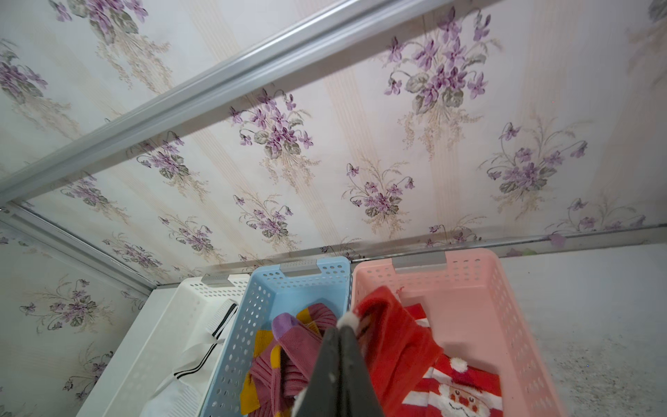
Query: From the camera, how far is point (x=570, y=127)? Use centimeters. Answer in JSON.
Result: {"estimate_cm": 29.4}
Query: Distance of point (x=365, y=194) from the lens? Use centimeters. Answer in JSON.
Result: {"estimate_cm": 41.5}
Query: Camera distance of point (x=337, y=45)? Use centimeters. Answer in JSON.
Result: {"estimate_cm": 21.8}
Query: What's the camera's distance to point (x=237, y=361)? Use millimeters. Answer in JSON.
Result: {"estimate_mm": 402}
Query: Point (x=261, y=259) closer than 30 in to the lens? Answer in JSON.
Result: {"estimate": true}
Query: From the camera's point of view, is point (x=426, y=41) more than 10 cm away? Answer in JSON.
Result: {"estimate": true}
